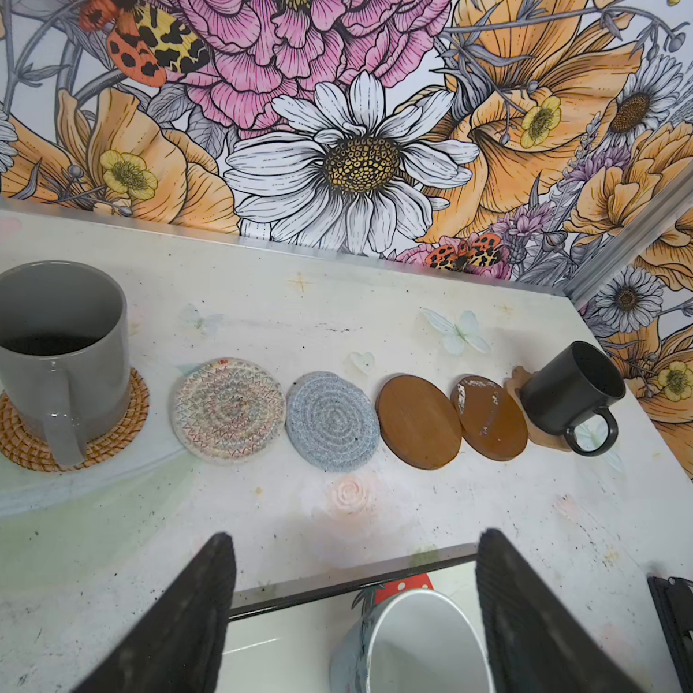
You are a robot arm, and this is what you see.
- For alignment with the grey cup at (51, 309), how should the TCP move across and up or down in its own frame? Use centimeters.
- left 22.5 centimeters / down 2.7 centimeters
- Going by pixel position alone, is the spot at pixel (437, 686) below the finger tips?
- yes
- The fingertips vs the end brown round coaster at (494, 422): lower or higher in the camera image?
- lower
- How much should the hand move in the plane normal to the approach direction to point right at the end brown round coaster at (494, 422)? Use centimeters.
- right 17.8 centimeters / down 22.9 centimeters
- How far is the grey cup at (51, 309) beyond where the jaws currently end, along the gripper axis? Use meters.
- 0.208 meters
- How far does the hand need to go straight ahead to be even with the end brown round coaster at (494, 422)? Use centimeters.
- 33.4 centimeters
